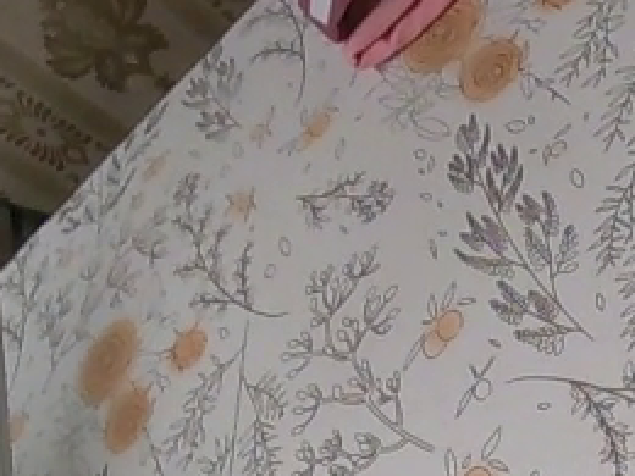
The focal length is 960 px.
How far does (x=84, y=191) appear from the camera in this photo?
54.0 cm

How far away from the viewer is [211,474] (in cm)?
34.9

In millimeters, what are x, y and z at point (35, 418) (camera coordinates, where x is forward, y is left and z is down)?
(458, 127, 83)

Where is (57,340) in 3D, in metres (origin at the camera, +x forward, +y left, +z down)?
(0.481, 0.122, 0.050)

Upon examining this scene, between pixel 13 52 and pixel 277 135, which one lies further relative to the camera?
pixel 13 52

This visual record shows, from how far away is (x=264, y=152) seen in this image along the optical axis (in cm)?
43.2

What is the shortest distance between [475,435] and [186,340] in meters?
0.16

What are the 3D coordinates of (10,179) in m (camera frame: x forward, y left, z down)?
(0.620, 0.182, -0.034)

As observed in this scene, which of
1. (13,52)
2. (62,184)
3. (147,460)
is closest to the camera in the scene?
(147,460)

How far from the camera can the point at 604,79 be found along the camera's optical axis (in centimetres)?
30.6

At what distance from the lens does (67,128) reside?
61.0 cm

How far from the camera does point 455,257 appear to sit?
12.38 inches

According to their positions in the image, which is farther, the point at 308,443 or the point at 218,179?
the point at 218,179

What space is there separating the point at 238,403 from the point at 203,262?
84mm

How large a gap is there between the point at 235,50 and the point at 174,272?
0.13 meters

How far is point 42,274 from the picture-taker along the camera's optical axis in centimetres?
52.7

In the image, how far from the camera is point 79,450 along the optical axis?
0.42 meters

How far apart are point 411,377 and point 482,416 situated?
34mm

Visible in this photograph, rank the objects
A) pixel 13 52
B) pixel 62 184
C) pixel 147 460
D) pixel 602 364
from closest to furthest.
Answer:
1. pixel 602 364
2. pixel 147 460
3. pixel 13 52
4. pixel 62 184

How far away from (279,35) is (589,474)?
29.8cm

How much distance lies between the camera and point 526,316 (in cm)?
28.0

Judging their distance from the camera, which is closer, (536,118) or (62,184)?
(536,118)

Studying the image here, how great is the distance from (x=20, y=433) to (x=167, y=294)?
0.333 feet
